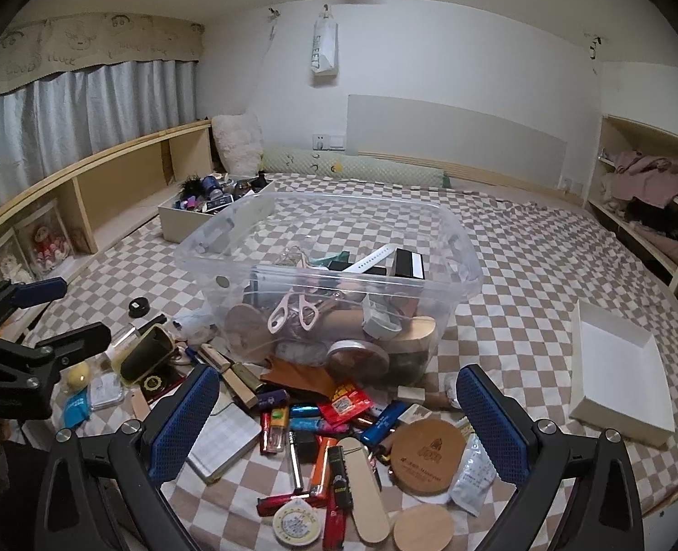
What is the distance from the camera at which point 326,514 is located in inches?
8.56

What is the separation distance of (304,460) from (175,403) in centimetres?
26.9

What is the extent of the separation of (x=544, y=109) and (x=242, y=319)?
156.1cm

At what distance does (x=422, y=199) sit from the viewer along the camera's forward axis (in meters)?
1.049

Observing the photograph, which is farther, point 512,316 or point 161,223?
point 161,223

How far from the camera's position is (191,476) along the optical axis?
241 millimetres

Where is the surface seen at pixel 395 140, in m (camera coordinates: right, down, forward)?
(0.273, -0.654, 1.229)

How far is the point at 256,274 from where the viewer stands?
284 millimetres

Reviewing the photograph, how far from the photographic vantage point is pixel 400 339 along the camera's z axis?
33.8 cm

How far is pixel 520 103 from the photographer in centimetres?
95.8

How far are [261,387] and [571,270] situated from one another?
2.908ft

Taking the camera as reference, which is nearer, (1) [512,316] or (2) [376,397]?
(2) [376,397]

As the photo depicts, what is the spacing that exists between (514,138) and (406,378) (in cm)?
132.0

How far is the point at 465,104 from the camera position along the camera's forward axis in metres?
1.049

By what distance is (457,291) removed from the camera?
0.255 metres

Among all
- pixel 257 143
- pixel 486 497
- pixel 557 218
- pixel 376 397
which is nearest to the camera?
pixel 486 497

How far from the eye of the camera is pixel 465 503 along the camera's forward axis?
0.215 metres

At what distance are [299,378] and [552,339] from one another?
492mm

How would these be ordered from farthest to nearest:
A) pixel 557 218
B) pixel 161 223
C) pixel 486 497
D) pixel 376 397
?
1. pixel 557 218
2. pixel 161 223
3. pixel 376 397
4. pixel 486 497

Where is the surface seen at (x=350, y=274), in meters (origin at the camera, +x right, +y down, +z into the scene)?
(0.012, -0.001, 0.275)

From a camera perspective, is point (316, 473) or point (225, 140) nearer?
point (316, 473)

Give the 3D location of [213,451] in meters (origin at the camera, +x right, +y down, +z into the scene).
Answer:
(-0.152, 0.211, 0.266)

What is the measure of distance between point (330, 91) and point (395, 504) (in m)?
1.463
